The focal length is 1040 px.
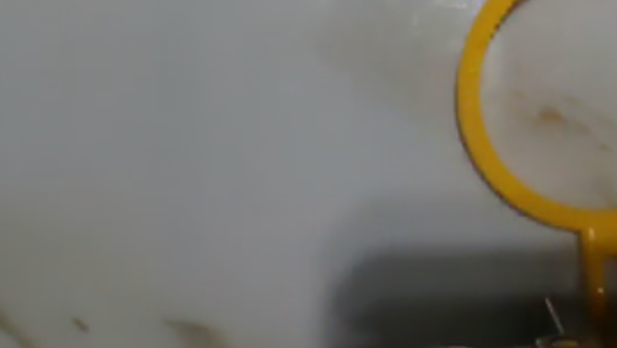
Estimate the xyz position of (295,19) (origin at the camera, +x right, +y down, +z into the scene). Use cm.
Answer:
(-0.3, -3.2, 21.6)

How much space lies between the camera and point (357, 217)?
0.719 feet

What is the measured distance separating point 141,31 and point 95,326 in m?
0.062

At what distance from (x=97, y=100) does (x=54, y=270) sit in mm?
36

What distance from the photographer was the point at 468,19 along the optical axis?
212 mm

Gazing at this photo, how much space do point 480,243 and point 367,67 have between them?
1.71 inches

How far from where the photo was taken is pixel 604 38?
0.210 metres

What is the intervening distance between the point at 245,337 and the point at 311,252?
0.022 m

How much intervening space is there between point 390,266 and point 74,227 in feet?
0.216

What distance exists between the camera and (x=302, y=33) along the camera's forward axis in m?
0.216

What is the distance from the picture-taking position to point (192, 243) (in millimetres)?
223

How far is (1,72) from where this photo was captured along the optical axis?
22.4 cm

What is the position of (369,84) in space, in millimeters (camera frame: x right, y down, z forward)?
(13, -19, 216)

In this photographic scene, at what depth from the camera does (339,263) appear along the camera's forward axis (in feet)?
0.723

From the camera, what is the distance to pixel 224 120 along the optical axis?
22.0 centimetres

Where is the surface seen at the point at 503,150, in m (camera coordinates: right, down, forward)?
(0.040, -0.005, 0.214)

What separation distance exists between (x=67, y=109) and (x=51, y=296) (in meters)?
0.039

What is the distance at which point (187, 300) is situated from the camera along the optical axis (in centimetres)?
22.5
